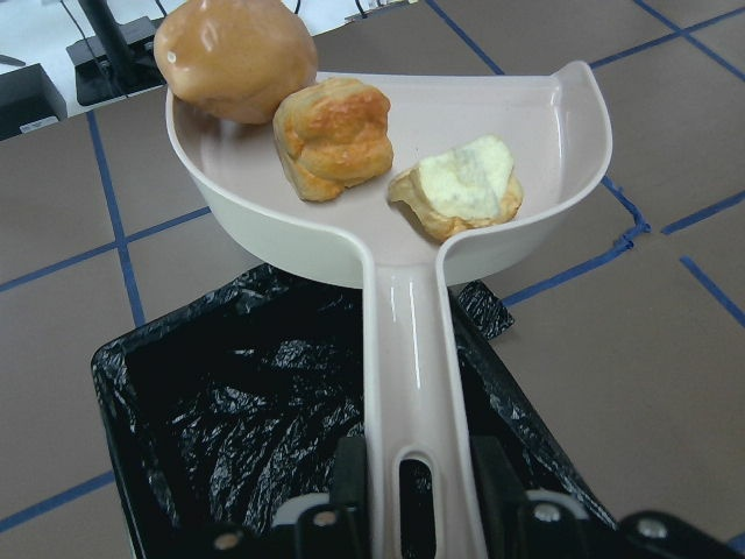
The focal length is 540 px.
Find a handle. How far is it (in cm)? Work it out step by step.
Location: (414, 412)
Opposite edges: (364, 415), (463, 410)
Size in the image = sqrt((463 - 364)**2 + (415 - 410)**2) = 99 px
Physical size ~ 2.7 cm
Distance from the camera = focal length * physical size / size in the image = 540 * 2.7 / 99 = 14.7 cm
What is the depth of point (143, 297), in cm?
51.7
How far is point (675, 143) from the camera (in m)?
0.579
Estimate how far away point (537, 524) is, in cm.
10.5
